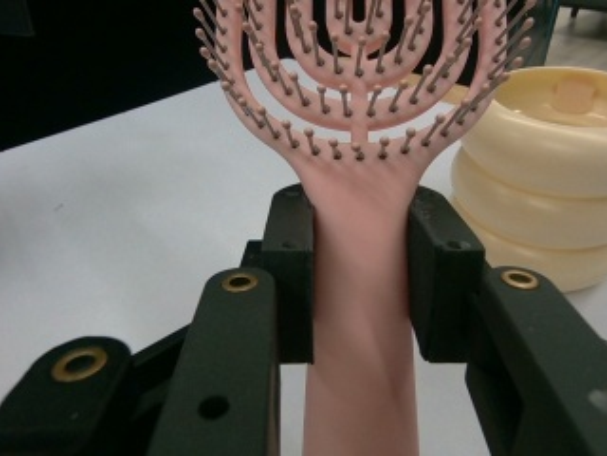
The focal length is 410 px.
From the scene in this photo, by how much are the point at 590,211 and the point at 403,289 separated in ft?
0.487

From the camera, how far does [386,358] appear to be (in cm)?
9.3

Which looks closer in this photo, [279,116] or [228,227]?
[228,227]

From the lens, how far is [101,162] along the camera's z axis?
1.311 feet

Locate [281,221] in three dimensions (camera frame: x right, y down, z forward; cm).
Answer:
(-0.4, -0.1, 8.8)

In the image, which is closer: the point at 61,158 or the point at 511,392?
the point at 511,392

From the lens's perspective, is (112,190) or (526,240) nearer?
(526,240)

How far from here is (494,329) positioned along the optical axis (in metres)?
0.067

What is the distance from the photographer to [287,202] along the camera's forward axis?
0.098 m

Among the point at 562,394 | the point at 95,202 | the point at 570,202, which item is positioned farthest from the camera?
the point at 95,202

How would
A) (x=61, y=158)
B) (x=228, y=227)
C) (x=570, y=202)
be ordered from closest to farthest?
(x=570, y=202) < (x=228, y=227) < (x=61, y=158)

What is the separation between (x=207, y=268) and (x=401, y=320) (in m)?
0.196

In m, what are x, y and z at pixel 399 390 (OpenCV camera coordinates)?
(0.023, 0.038, 0.096)

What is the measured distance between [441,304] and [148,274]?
232 millimetres

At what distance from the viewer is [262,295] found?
6.9 centimetres

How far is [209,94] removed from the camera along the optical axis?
518mm

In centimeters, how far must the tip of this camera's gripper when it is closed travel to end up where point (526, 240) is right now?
13.6

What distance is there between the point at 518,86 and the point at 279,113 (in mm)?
277

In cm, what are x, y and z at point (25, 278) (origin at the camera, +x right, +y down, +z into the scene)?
(-18.3, 3.3, 28.0)

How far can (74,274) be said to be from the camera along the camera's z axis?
27.9 centimetres

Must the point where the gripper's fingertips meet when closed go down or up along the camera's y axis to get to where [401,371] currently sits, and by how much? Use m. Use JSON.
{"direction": "down", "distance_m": 0.027}

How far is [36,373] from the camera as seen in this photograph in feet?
0.190

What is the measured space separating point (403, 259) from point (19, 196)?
0.378 meters

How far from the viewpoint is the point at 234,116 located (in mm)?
457

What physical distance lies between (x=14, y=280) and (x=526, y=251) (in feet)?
1.037

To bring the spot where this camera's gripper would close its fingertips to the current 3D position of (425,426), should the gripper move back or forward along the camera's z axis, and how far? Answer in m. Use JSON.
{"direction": "forward", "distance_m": 0.067}

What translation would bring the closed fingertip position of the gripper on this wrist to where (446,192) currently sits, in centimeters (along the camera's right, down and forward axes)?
(9.5, -3.3, 19.9)
